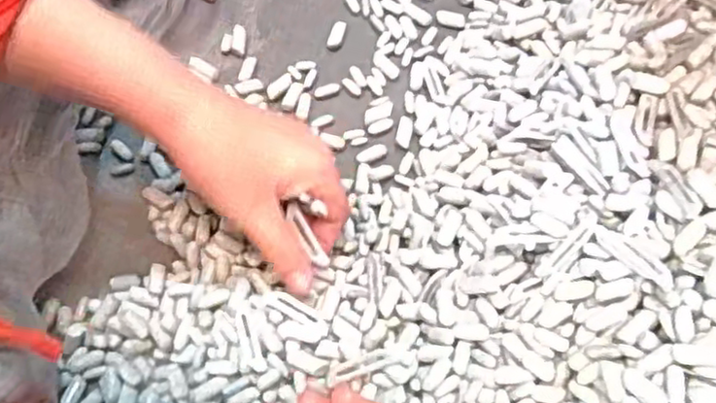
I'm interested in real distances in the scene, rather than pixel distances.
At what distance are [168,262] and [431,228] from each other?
159 mm

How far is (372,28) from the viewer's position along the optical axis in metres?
0.467

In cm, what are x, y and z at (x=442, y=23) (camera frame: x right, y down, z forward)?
(5.8, -12.1, 46.3)

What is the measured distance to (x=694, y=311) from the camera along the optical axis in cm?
29.5

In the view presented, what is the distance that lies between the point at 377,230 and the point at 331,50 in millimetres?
133

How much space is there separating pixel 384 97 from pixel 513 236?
0.148 metres

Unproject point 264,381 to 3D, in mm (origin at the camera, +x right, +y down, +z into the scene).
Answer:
(-50, 97, 371)

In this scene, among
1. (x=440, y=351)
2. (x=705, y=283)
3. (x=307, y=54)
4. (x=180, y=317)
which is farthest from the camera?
(x=307, y=54)

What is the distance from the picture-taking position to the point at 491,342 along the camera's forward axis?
0.347 metres

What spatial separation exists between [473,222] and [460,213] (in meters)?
0.013

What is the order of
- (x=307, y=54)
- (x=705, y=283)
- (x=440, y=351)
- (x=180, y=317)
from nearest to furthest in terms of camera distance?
(x=705, y=283) → (x=440, y=351) → (x=180, y=317) → (x=307, y=54)

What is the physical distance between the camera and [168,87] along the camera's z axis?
32.2cm

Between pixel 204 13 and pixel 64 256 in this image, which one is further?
pixel 204 13

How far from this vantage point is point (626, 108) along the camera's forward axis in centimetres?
35.8

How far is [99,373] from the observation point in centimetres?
40.4

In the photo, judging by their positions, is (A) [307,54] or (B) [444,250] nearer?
(B) [444,250]

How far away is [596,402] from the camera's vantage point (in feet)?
1.009

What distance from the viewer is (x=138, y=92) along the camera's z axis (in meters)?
0.315

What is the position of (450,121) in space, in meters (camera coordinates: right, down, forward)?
(0.059, -0.051, 0.433)

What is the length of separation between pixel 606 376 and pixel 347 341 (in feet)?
0.444

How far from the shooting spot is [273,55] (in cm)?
46.5

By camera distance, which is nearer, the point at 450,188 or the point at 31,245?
the point at 31,245

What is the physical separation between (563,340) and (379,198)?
150mm
